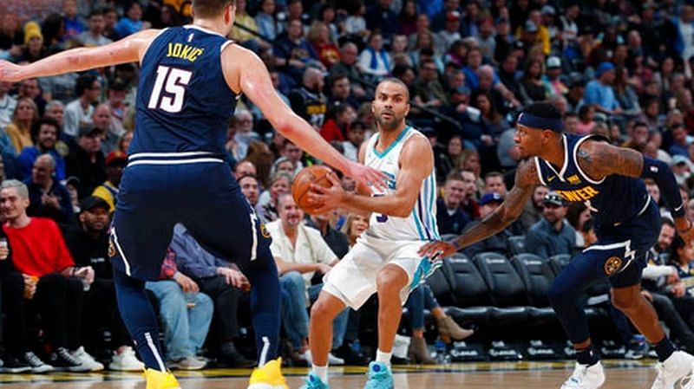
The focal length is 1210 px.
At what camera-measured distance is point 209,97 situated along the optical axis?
607 centimetres

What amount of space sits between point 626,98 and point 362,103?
6.37 m

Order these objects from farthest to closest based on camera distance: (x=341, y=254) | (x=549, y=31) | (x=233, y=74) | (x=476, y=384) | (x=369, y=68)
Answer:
(x=549, y=31), (x=369, y=68), (x=341, y=254), (x=476, y=384), (x=233, y=74)

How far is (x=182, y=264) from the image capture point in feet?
37.8

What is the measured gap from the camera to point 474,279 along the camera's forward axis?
13.4m

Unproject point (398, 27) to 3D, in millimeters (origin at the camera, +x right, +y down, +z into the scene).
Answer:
(850, -2758, 19938)

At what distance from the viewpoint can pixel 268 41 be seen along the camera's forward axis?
1716cm

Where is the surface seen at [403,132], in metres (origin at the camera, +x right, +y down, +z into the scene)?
(0.39, -0.42, 8.31)

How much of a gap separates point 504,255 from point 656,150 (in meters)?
5.09

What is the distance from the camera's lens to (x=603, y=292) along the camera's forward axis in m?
14.0

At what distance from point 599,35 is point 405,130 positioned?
1589cm

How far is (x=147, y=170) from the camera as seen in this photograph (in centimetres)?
605

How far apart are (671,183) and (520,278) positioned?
552 centimetres

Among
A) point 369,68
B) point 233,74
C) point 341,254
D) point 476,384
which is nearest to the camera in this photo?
point 233,74

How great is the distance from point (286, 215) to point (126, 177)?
18.7 feet

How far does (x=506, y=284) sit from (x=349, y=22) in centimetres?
684

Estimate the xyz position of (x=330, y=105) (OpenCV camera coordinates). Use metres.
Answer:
(-0.23, -1.20, 16.20)

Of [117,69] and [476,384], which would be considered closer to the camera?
[476,384]

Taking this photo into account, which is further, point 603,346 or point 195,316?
point 603,346

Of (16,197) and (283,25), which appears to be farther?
(283,25)

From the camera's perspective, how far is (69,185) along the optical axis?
12.5 meters

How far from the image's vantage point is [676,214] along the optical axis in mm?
8492

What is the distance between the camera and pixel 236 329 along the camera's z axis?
11.5 metres
